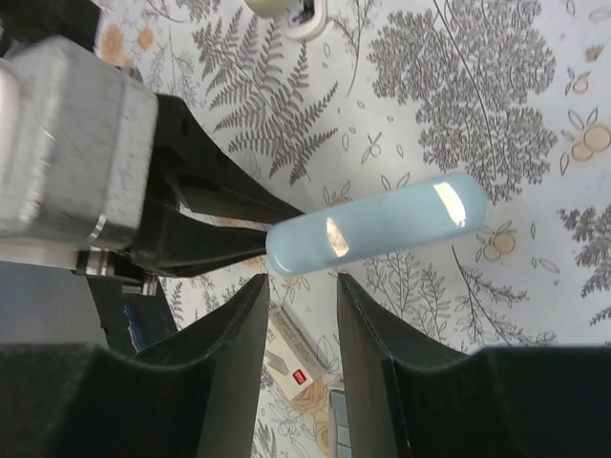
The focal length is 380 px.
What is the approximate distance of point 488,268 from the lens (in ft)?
0.629

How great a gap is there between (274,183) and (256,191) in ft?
0.239

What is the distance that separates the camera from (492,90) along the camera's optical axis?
0.185m

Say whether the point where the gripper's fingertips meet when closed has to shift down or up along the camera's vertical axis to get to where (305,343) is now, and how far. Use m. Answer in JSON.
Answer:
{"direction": "down", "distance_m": 0.056}

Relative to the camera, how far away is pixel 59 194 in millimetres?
73

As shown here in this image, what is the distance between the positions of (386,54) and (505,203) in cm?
10.6

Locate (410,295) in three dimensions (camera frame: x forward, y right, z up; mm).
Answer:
(215, 60, -36)

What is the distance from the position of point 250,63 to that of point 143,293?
0.174 m

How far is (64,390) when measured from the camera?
0.102 ft

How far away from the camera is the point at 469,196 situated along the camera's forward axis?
0.160m

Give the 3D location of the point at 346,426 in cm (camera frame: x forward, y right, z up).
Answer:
(23.6, 2.5, -12.3)

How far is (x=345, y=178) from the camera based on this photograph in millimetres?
233

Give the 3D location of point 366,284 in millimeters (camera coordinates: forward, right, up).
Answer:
(231, 37, -32)

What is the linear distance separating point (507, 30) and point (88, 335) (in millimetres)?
479

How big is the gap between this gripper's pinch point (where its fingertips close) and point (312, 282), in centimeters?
10.4

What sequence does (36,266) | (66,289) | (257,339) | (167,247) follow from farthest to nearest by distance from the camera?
(36,266)
(66,289)
(167,247)
(257,339)

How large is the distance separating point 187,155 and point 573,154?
170mm

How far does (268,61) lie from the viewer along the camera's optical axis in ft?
0.849

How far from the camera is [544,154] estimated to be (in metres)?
0.175

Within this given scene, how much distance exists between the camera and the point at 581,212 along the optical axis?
169 millimetres

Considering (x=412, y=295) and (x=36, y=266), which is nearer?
(x=412, y=295)

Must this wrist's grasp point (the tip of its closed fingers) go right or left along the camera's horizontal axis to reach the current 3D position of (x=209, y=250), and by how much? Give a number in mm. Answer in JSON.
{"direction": "left", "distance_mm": 40}

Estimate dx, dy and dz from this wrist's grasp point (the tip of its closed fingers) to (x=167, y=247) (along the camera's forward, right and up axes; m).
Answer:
(-0.010, -0.050, 0.014)

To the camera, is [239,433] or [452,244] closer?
[239,433]

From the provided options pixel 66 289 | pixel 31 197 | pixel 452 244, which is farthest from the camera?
pixel 66 289

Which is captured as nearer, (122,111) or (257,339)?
(122,111)

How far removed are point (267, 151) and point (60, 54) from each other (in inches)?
7.62
